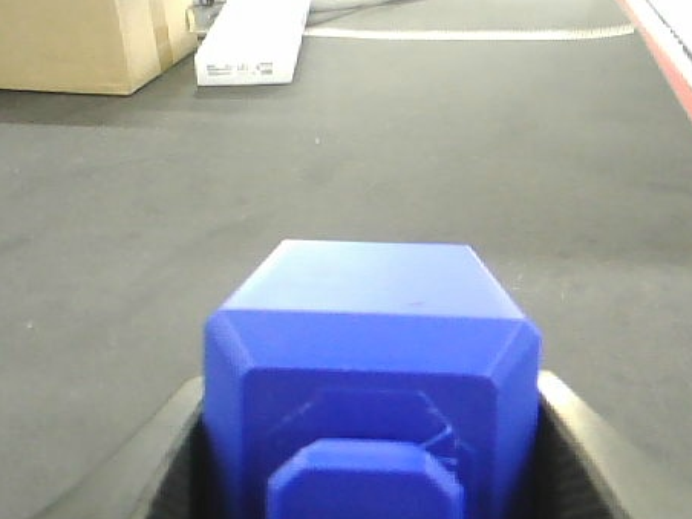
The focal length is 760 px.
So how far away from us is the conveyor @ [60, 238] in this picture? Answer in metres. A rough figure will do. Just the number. 0.73
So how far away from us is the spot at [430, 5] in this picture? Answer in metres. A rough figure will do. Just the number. 1.49
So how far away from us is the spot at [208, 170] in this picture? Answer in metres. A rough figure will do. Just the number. 0.85
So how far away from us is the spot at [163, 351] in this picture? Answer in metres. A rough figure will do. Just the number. 0.57
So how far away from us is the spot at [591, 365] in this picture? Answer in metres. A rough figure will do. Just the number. 0.54
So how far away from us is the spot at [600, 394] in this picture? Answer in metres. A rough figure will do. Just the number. 0.51
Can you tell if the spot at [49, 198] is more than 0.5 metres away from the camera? yes
